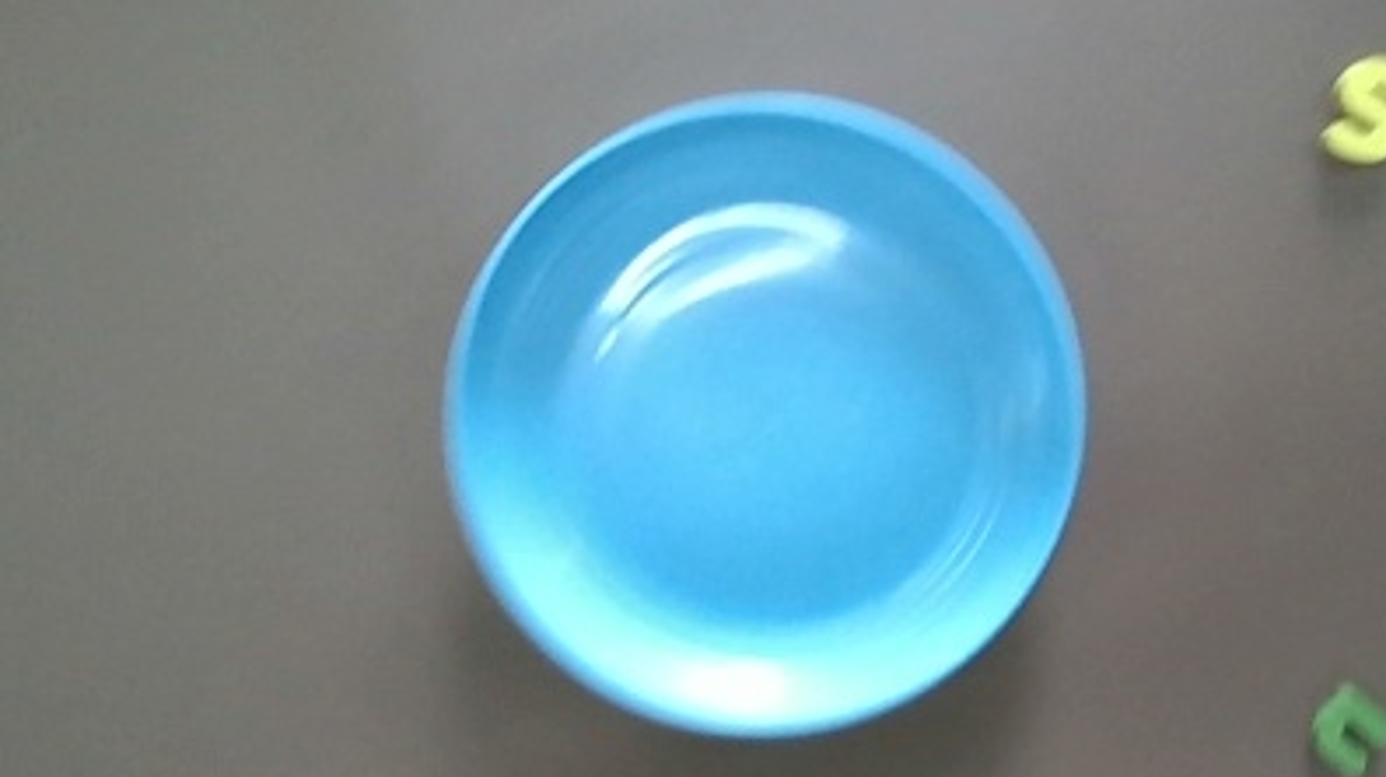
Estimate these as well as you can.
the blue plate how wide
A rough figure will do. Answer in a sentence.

The true width of the blue plate is 20 cm.

